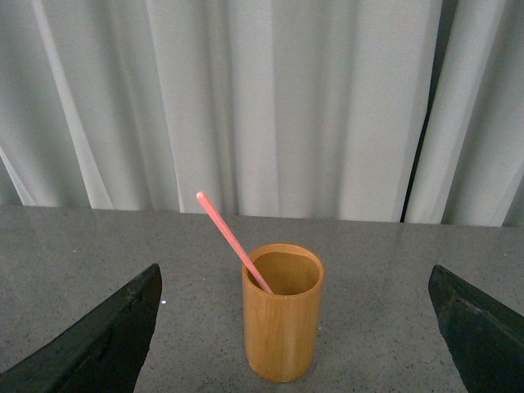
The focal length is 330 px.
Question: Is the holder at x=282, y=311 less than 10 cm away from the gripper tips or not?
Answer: Nope.

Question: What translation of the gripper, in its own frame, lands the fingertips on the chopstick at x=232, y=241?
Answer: The fingertips will meet the chopstick at x=232, y=241 after a gripper-frame move of 3.7 cm to the left, 11.8 cm down and 17.1 cm forward.

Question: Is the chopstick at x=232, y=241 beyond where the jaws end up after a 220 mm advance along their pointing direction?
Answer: Nope.

